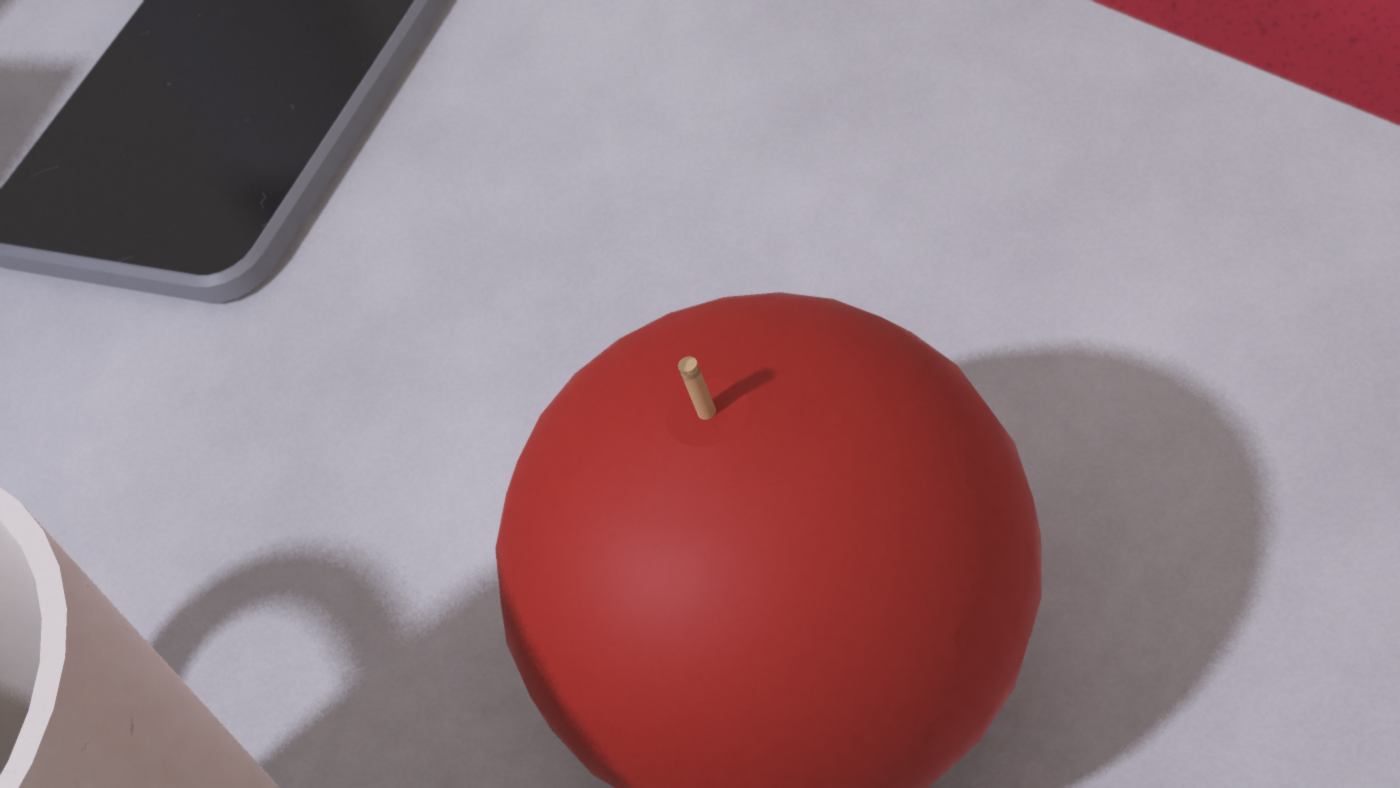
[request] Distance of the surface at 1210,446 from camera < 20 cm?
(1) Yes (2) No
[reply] 2
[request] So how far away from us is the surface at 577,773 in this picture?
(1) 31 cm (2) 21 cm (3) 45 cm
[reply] 1
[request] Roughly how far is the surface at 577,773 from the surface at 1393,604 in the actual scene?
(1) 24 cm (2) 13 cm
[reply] 2
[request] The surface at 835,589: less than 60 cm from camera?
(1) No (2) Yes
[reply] 2
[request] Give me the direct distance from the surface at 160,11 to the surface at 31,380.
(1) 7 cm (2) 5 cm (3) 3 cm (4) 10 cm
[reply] 4
